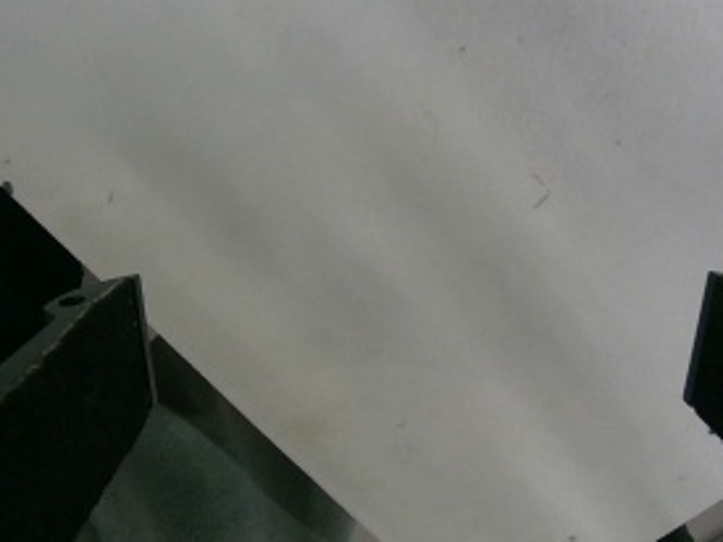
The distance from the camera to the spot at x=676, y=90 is 0.133 meters.
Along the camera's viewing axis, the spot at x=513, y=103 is 0.134 meters out.
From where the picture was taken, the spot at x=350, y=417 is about 0.154 meters away.
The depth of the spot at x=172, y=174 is 0.138 meters.
